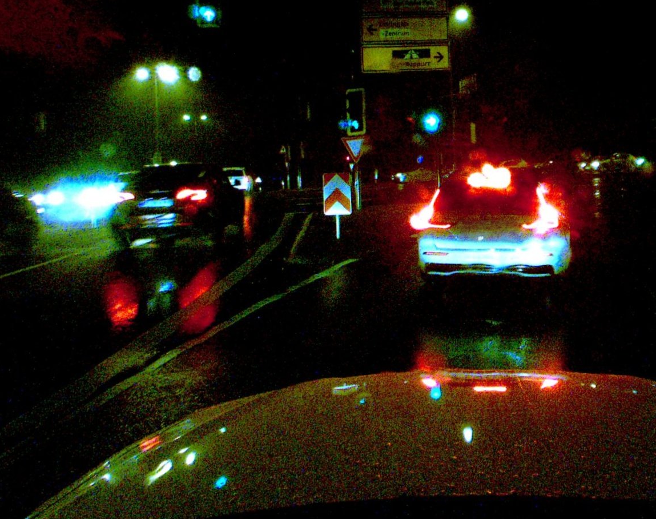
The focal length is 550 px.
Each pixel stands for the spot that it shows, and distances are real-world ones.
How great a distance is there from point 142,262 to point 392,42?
8.75 metres

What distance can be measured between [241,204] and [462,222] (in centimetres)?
900

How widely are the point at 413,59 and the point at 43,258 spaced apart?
375 inches

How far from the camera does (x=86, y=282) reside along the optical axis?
28.0 feet

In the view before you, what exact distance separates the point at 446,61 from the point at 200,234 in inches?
322

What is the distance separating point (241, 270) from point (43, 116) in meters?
39.3

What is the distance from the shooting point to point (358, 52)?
14866 millimetres

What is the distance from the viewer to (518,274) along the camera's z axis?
19.9 feet

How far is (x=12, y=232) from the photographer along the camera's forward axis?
12.0 meters

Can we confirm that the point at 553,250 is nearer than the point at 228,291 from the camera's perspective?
Yes

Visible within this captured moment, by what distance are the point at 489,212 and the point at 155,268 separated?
5.37 m

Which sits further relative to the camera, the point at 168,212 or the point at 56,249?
the point at 56,249

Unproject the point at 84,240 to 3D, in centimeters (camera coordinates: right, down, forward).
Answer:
(-383, -39, 1045)

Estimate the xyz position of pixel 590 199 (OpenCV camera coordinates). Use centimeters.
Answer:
(839, -172, 1655)

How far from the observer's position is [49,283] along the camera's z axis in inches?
341

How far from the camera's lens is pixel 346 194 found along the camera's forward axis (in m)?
10.4

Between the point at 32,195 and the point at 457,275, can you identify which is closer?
the point at 457,275

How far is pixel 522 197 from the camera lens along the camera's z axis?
20.4ft

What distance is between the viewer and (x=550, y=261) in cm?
569

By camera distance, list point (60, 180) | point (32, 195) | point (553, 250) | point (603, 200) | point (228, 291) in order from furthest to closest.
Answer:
point (603, 200), point (60, 180), point (32, 195), point (228, 291), point (553, 250)

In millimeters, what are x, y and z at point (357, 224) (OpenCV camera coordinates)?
(707, -752, 12644)

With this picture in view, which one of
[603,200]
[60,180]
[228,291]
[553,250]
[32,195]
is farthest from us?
[603,200]

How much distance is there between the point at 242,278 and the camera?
811cm
